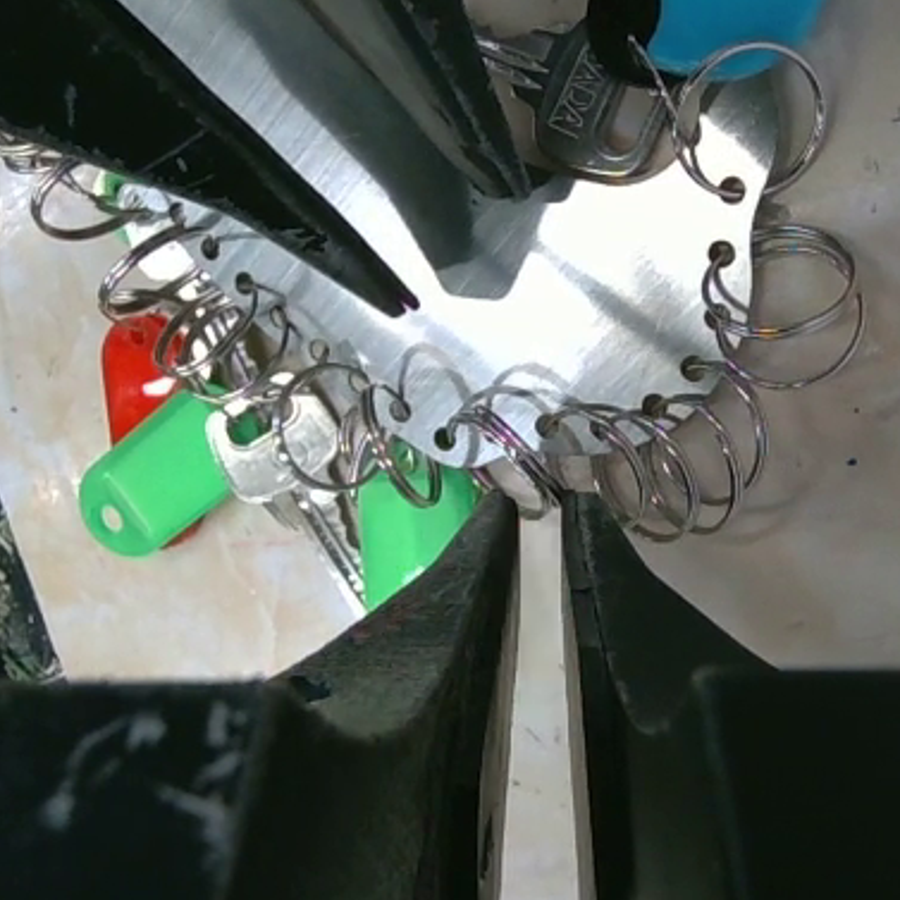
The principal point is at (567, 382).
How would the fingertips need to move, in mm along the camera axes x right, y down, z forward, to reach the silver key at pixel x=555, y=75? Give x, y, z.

(2, -70, 2)

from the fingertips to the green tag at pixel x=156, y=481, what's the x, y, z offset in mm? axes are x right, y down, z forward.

(-78, -1, 36)

